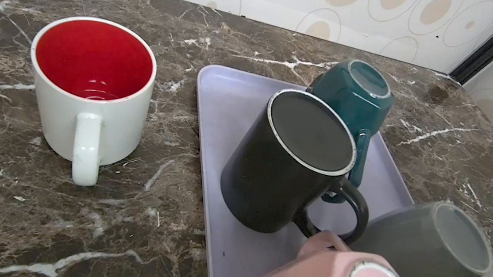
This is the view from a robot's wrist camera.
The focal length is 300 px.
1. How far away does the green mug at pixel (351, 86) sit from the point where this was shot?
10.4 in or so.
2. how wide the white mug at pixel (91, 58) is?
3.1 in or so.
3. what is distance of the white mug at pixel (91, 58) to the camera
It's roughly 10.1 in from the lens.
